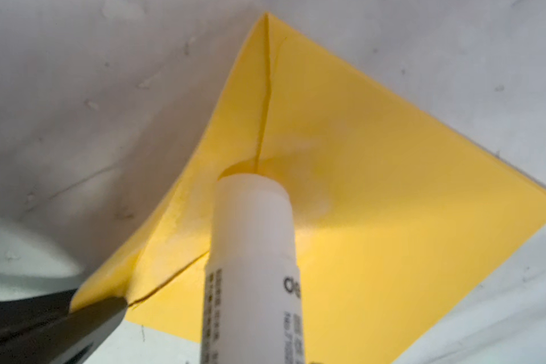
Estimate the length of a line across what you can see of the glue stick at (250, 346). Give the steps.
True size ~ 2.3 cm
Edge pixels: (201, 346), (303, 346)
Size in the image = 303 - 201 = 102 px
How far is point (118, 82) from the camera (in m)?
0.10
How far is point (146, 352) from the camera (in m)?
0.15
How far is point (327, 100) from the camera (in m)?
0.10
